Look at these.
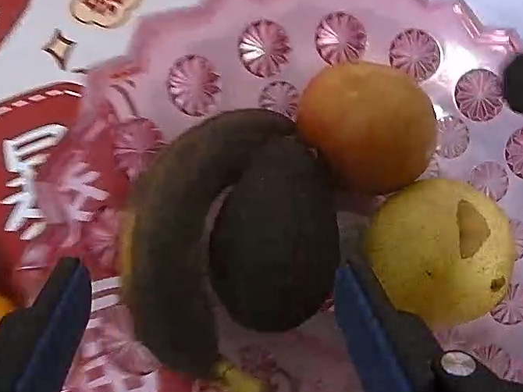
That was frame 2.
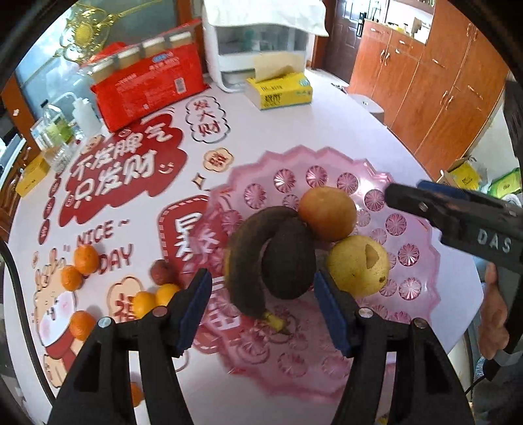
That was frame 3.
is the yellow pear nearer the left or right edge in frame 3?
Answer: right
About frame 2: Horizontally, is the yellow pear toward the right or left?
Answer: right
